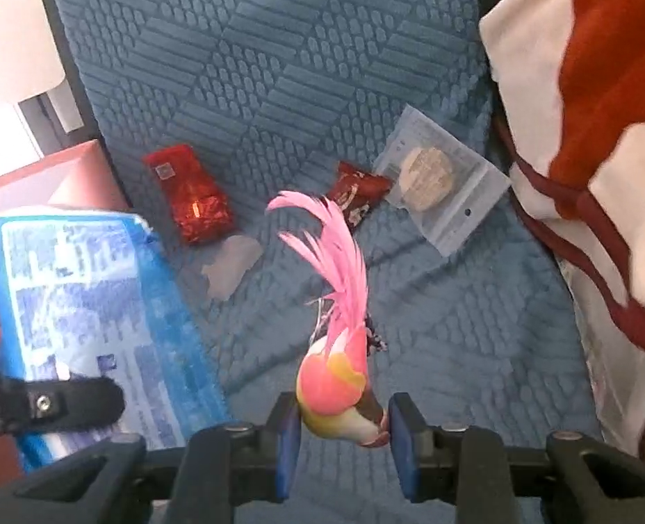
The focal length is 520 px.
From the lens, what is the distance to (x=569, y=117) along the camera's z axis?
0.253m

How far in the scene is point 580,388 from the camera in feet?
0.870

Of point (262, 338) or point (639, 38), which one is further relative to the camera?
point (262, 338)

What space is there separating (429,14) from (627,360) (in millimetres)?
291

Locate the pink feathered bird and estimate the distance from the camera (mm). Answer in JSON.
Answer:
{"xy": [336, 379], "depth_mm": 132}

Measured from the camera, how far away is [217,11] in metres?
0.374

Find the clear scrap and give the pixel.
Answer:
[232,268]

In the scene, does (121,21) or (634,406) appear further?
(121,21)

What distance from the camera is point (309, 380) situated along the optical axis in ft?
0.440

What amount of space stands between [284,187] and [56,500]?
40.9 cm

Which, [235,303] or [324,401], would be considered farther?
[235,303]

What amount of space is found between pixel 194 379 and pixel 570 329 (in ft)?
0.754

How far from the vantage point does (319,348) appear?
0.460 ft

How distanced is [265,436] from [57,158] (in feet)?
1.523

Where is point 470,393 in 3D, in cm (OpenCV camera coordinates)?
(8.8, 7.7, 28.7)

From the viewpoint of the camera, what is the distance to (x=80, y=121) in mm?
467

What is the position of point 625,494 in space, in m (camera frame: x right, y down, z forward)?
(0.050, 0.038, 0.067)

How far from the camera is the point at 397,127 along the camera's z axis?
42.2 centimetres

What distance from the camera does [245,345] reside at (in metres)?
0.360
